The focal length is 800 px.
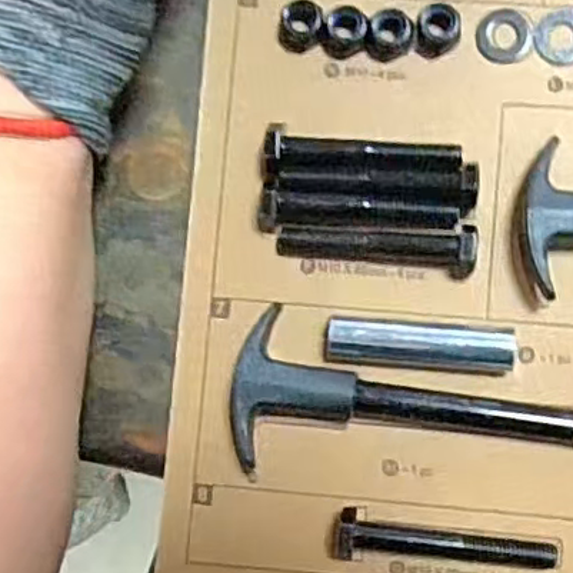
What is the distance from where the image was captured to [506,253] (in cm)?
28.3

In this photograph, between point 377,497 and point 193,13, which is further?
point 193,13

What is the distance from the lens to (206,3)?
310 millimetres

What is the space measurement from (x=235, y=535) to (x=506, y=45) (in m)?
0.205

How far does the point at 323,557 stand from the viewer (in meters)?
0.287

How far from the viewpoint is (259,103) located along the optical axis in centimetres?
30.1

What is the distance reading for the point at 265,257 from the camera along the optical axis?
0.298 meters

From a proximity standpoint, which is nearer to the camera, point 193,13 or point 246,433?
point 246,433

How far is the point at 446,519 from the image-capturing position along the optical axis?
0.278 m

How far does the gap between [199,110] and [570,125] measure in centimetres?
13.7

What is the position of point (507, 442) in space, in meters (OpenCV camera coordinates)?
(0.079, 0.056, 0.277)

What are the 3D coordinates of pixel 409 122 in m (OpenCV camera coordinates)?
(0.045, -0.060, 0.292)

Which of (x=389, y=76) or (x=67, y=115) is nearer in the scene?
(x=67, y=115)

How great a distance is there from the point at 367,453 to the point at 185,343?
7.8 centimetres

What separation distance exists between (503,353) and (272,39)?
0.144 m

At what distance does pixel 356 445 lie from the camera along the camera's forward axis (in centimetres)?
28.8

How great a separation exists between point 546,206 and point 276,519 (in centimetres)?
14.8

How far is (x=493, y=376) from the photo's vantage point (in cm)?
27.9

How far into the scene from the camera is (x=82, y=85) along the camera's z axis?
26.5cm

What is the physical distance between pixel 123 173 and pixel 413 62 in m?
0.117

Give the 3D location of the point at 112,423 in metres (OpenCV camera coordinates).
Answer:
(-0.065, 0.052, 0.312)
